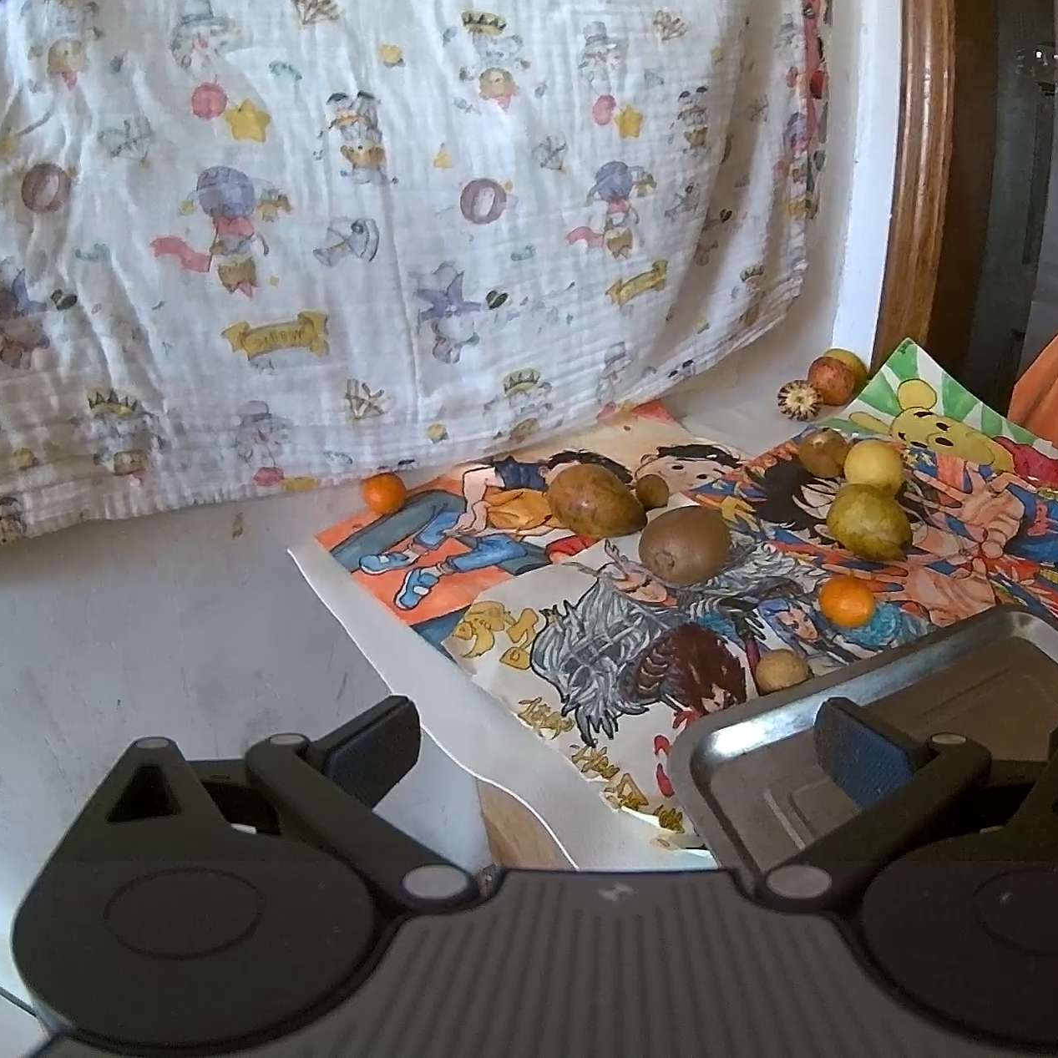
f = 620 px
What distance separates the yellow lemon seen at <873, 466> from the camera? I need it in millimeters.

Maybe 508 millimeters.

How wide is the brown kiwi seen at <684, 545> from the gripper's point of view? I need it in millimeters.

63 millimeters wide.

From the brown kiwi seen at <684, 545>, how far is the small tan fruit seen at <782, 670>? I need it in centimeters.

Approximately 10.9 centimeters.

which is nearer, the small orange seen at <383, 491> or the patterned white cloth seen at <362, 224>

It's the patterned white cloth.

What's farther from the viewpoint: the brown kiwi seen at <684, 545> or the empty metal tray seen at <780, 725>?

The more distant is the brown kiwi.

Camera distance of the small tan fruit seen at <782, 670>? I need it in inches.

It's 12.6 inches away.

